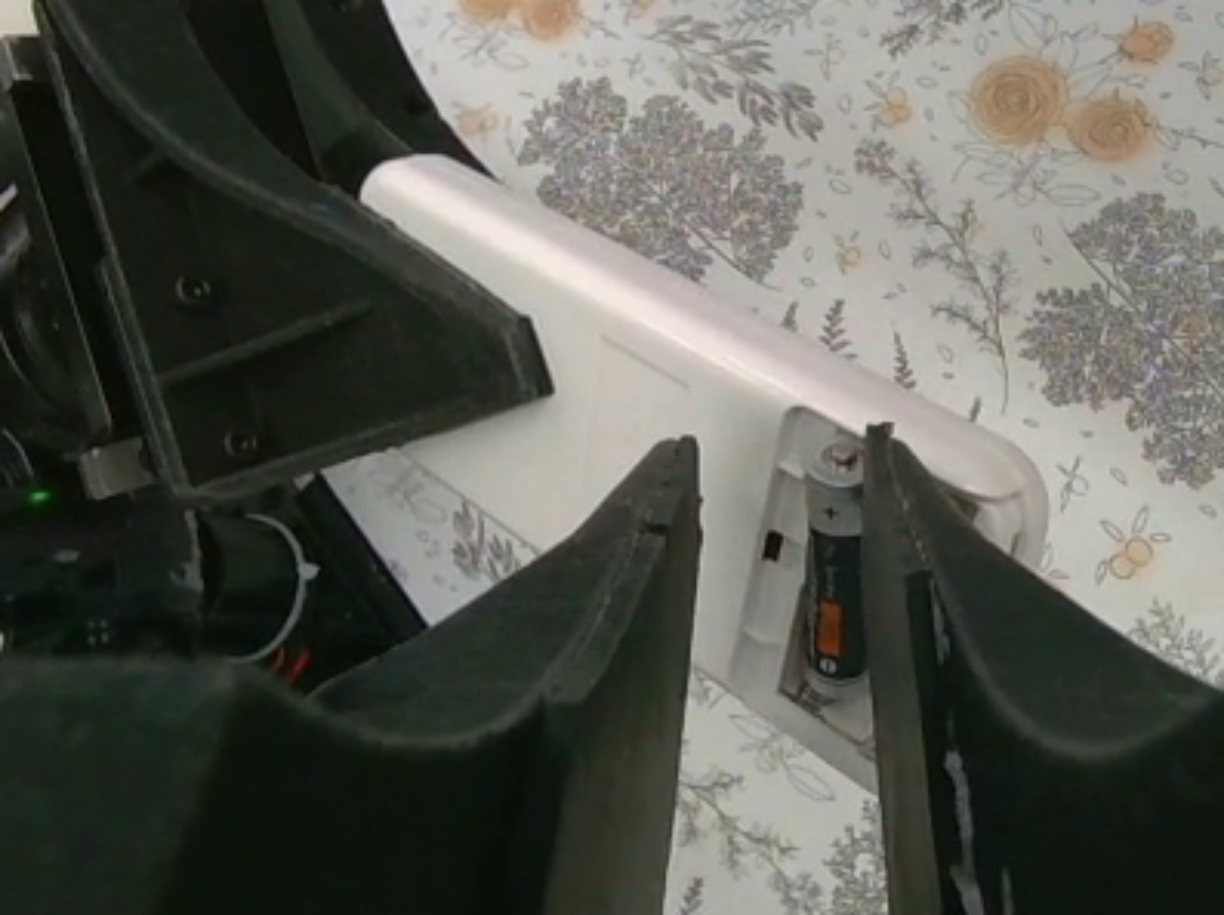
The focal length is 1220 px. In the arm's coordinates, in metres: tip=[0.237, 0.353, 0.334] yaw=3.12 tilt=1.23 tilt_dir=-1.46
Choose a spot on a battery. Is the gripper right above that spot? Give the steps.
Battery: at (833, 472)
Where the gripper would land: (812, 482)
Offset right in the picture ≈ 0.003 m
Offset up in the picture ≈ 0.001 m
Picture right, in the arm's axes = (cos(yaw), sin(yaw)) = (cos(3.12), sin(3.12)) = (-1.000, 0.022)
Picture up, in the arm's axes = (-sin(yaw), cos(yaw)) = (-0.022, -1.000)
Move = offset right × picture right + offset up × picture up = 0.003 × (-1.000, 0.022) + 0.001 × (-0.022, -1.000) = (-0.003, -0.001) m
Goal = tip + move = (0.237, 0.353) + (-0.003, -0.001) = (0.234, 0.352) m
Distance to move = √((-0.003)² + (-0.001)²) = 0.003 m
Lined up (within 0.02 m)? 0.003 < 0.02, so yes
